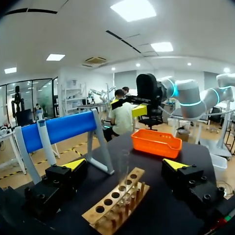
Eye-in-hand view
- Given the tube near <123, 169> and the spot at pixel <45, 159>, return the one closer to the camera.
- The tube near <123, 169>
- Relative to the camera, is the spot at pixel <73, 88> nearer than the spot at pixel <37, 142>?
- No
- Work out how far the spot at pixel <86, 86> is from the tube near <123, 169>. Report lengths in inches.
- 216.3 in
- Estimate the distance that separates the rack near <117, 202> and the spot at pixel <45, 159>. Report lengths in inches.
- 81.6 in
